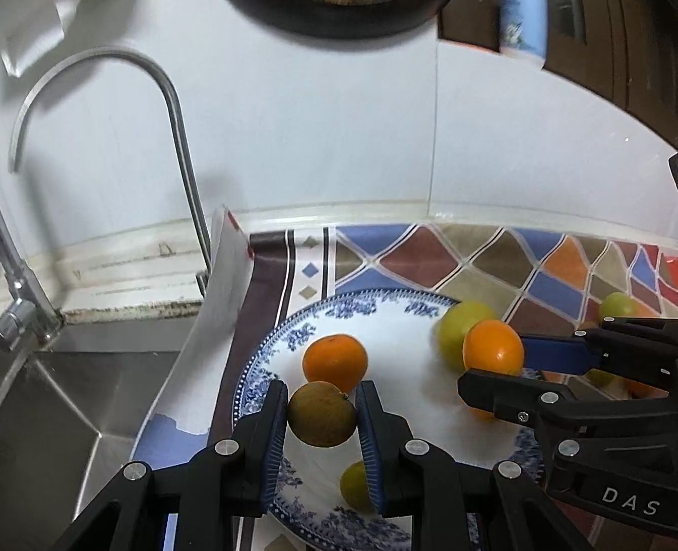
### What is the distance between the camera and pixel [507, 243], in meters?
~0.331 m.

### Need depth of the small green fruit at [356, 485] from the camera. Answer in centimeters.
~12.6 cm.

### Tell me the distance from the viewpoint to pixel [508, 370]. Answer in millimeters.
~123 mm.

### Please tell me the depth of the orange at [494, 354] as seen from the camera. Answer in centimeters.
~12.5 cm.

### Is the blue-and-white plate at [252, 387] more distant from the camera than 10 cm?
Yes.

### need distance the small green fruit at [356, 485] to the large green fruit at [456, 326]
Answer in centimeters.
~12.2 cm.

